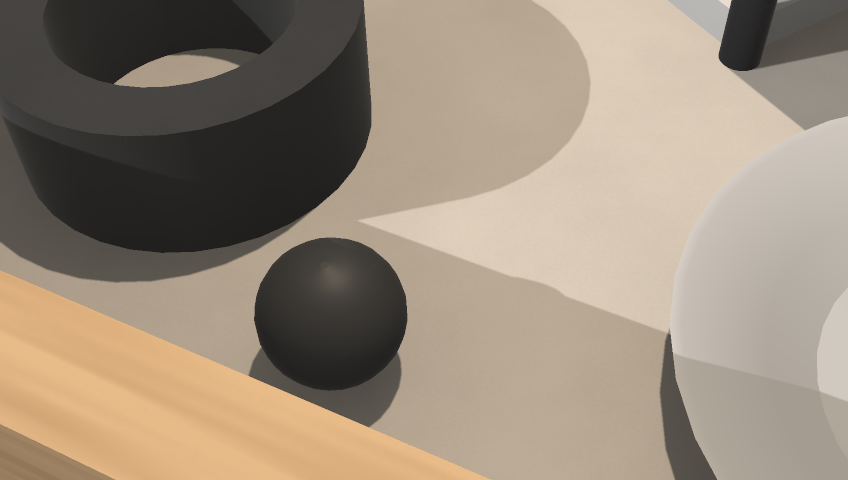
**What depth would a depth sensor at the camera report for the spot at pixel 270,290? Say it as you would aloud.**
twenty-seven centimetres

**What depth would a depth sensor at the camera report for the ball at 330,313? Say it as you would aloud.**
twenty-six centimetres

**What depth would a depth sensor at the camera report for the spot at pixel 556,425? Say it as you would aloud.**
twenty-eight centimetres

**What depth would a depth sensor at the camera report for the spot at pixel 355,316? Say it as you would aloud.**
twenty-six centimetres

